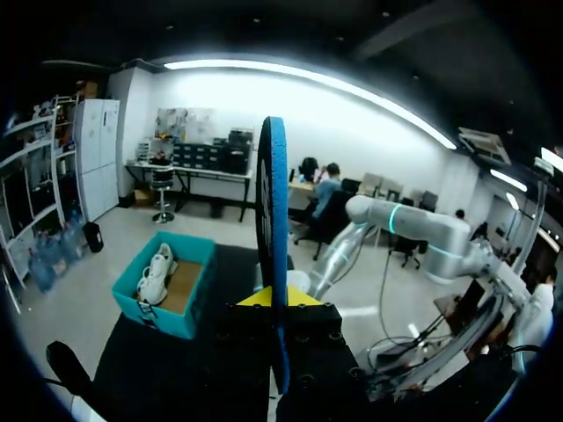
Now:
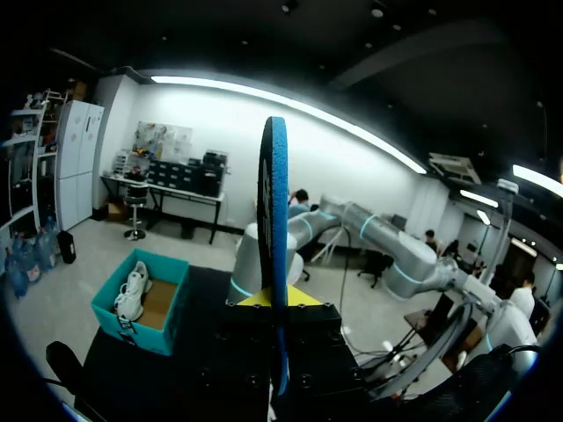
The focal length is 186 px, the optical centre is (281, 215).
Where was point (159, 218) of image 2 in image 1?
[187, 199]
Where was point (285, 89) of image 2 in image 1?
[306, 62]
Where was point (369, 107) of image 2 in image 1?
[395, 79]
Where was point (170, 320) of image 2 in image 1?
[192, 303]
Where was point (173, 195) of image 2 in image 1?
[200, 176]
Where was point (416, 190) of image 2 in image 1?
[446, 166]
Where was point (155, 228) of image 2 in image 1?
[183, 209]
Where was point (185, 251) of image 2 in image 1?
[214, 230]
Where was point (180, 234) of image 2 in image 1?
[209, 213]
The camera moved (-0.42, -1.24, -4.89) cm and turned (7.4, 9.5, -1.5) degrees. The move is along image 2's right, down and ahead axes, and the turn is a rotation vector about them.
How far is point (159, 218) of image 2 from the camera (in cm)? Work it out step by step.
Match in image 1: (187, 199)
Lens distortion: too large to triangulate
Estimated depth: about 290.8 cm
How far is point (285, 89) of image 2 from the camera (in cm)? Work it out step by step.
Match in image 1: (306, 62)
Lens distortion: too large to triangulate
Estimated depth: about 241.3 cm
